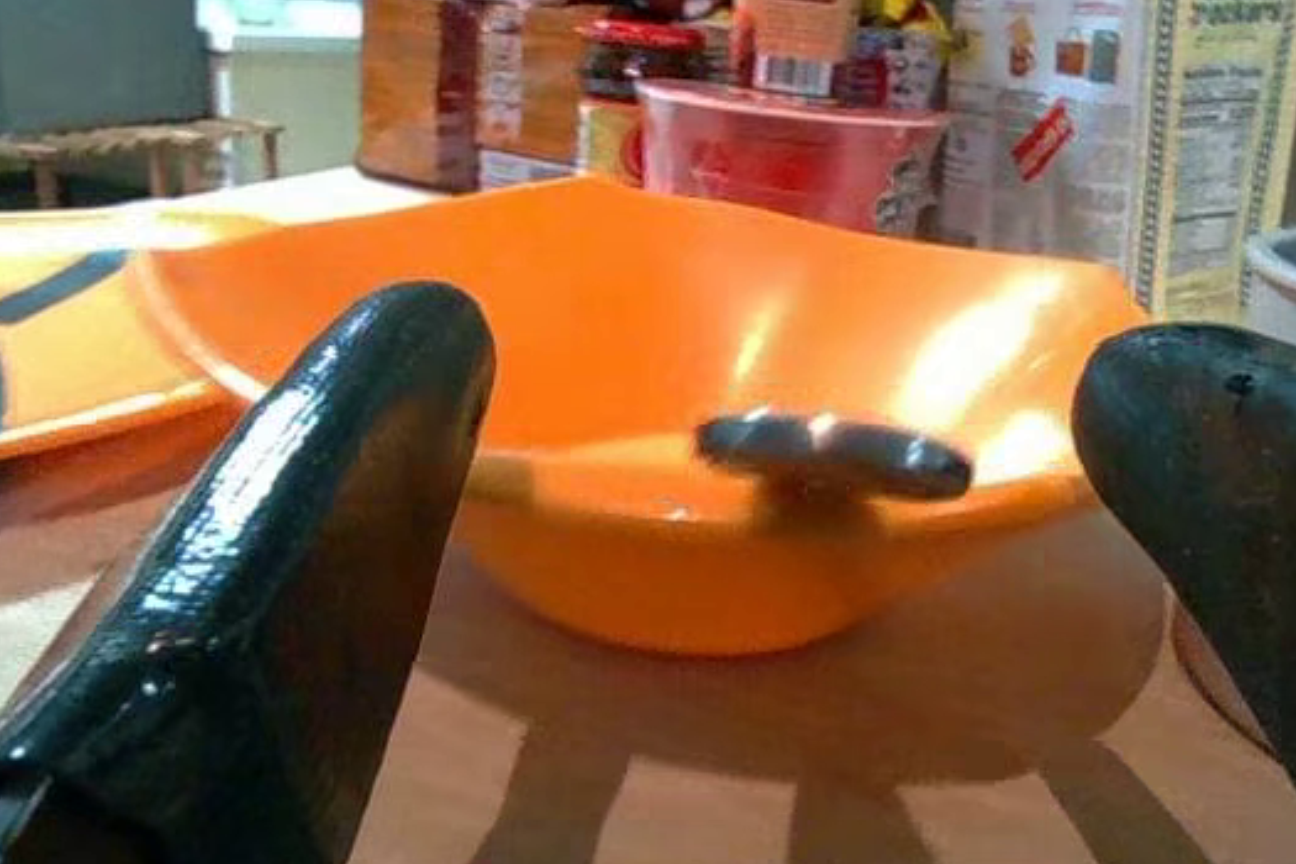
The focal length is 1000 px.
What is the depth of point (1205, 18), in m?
0.371
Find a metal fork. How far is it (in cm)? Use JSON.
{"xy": [833, 452], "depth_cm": 9.0}
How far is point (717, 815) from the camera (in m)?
0.140
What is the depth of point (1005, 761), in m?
0.156
